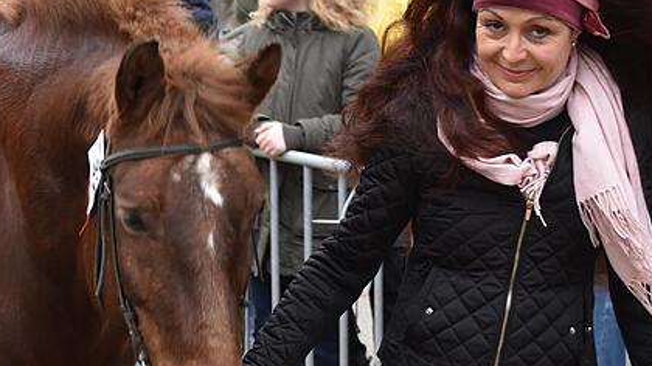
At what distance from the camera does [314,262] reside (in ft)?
11.7

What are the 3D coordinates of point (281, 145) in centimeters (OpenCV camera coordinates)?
(-16, -13, 568)

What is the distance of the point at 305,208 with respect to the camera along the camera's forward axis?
5.74 m

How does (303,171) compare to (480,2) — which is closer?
(480,2)

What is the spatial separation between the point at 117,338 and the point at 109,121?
68cm

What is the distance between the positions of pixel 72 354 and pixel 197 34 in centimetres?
82

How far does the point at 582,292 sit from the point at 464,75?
521mm

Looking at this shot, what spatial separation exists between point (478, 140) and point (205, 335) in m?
0.70

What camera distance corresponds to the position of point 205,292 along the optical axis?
312 cm

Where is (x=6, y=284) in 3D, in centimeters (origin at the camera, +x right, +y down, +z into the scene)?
(-74, 24, 371)

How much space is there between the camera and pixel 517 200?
131 inches

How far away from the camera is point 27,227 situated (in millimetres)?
3705

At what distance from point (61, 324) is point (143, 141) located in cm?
67

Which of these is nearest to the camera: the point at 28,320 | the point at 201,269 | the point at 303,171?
the point at 201,269

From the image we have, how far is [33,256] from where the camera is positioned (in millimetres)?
3710

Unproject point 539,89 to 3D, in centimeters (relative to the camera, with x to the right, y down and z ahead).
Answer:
(44, -19, 334)

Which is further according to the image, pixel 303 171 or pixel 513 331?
pixel 303 171

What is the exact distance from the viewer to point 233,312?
316cm

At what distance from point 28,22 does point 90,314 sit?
74cm

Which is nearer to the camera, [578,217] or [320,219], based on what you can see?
[578,217]

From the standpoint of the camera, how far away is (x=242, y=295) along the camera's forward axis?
3.27 metres

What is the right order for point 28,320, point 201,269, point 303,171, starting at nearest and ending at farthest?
point 201,269 < point 28,320 < point 303,171

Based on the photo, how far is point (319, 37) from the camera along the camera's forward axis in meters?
6.01
